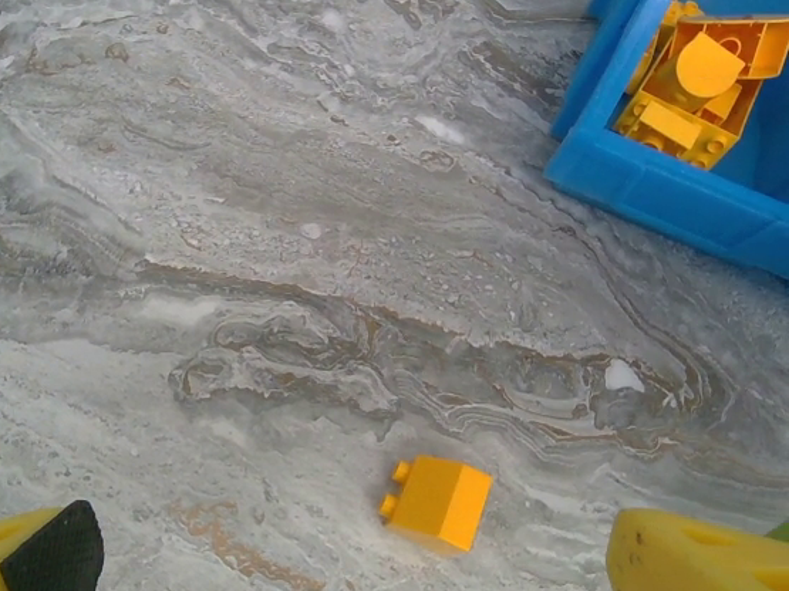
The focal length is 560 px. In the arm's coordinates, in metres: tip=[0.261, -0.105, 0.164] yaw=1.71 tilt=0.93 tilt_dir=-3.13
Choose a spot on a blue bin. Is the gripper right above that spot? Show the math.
Blue bin: at (727, 212)
Going straight down, the gripper lands at: (287, 585)
Gap right in the image ≈ 0.214 m
Gap up in the image ≈ 0.172 m
Image right, in the arm's axes = (cos(yaw), sin(yaw)) = (cos(1.71), sin(1.71)) = (-0.139, 0.990)
Image up, in the arm's axes = (-sin(yaw), cos(yaw)) = (-0.990, -0.139)
Move = gap right · image right + gap up · image up = 0.214 · (-0.139, 0.990) + 0.172 · (-0.990, -0.139) = (-0.200, 0.188) m
New position = tip + move = (0.261, -0.105) + (-0.200, 0.188) = (0.061, 0.083) m
Length of the move = √((-0.200)² + 0.188²) = 0.274 m
Lined up (within 0.02 m)? 0.274 ≥ 0.02, so no
